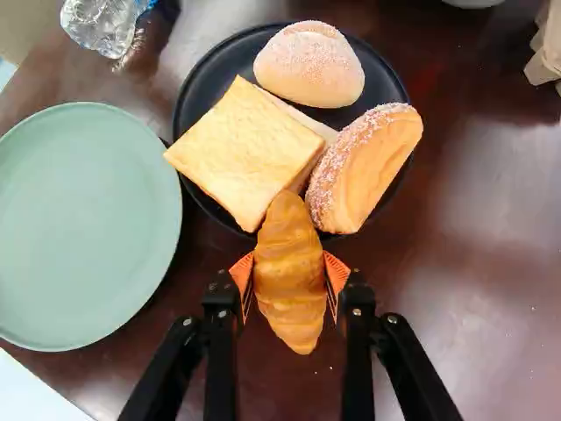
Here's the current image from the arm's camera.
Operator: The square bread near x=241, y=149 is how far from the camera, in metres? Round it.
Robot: 0.20 m or so.
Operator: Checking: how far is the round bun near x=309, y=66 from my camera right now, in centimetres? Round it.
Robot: The camera is 19 cm from the round bun near x=309, y=66.
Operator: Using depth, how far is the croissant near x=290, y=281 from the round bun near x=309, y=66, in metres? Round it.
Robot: Close to 0.19 m.
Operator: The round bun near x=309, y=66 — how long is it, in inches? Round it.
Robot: That's around 4 in.
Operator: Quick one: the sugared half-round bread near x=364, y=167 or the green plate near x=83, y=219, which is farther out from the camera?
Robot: The farther one is the green plate.
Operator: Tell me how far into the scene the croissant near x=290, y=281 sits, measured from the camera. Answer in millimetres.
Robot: Roughly 152 mm.
